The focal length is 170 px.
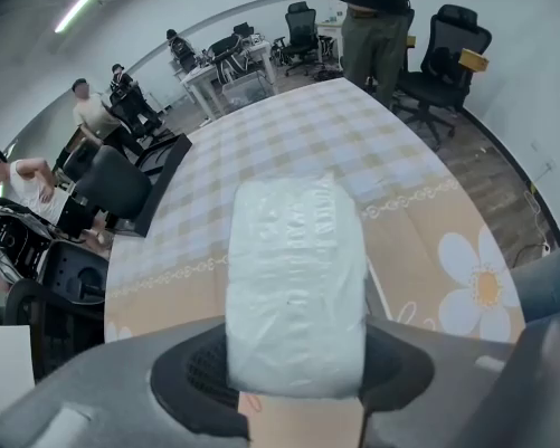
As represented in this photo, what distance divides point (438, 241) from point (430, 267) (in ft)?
0.13

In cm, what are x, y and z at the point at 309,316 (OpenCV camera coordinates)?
(1.2, 4.0, 6.6)

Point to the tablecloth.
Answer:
[467, 284]

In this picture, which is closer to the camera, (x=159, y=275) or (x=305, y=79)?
(x=159, y=275)

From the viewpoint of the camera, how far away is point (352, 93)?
36.7 cm

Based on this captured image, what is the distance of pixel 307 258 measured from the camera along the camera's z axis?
6.9cm

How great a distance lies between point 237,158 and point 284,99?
0.813ft

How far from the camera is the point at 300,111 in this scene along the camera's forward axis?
38.0cm

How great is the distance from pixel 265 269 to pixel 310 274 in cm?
1.9

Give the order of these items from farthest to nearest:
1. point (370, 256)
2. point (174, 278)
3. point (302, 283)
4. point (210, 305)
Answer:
point (174, 278) → point (210, 305) → point (370, 256) → point (302, 283)

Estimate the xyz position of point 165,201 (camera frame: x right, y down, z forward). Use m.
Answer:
(-0.279, -0.056, 0.378)

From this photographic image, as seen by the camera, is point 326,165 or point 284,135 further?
point 284,135

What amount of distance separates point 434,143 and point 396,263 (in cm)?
166.8

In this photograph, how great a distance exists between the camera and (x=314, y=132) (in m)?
0.33

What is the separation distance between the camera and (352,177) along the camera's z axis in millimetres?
251

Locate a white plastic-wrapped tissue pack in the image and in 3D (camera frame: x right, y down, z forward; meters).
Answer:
[295,273], at (0.006, 0.021, 0.069)

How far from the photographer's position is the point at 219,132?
1.459 feet

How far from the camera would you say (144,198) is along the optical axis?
37.8cm

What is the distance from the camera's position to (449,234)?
0.17 meters
